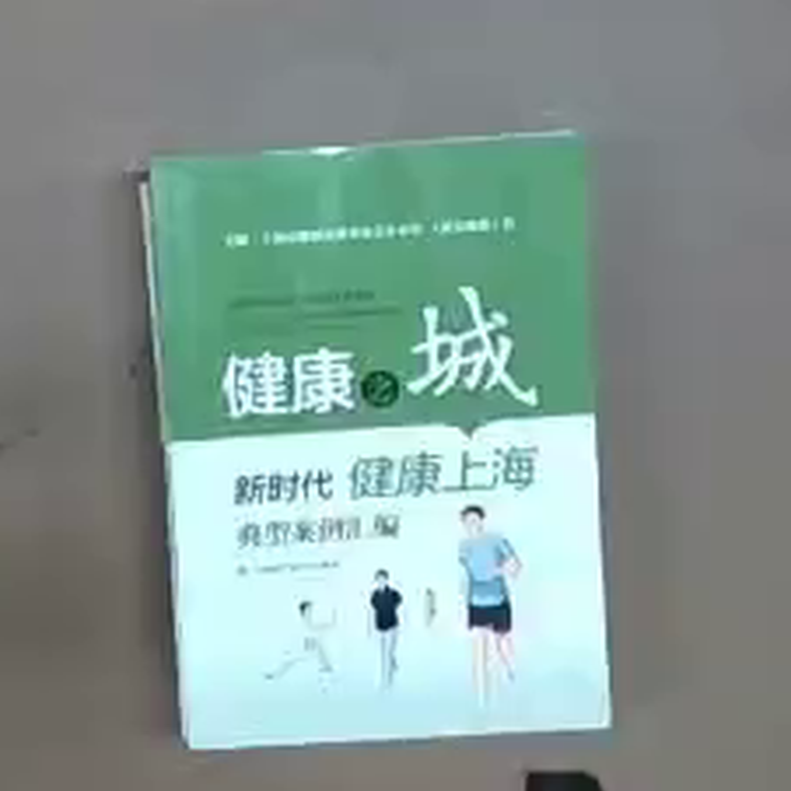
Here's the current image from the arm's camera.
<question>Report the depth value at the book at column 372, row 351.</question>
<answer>0.542 meters</answer>
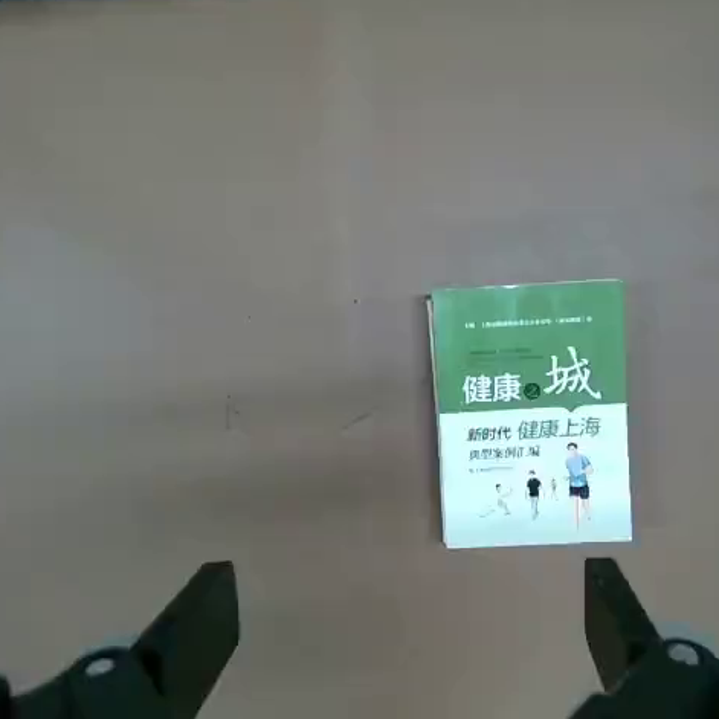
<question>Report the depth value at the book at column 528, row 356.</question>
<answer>0.538 meters</answer>
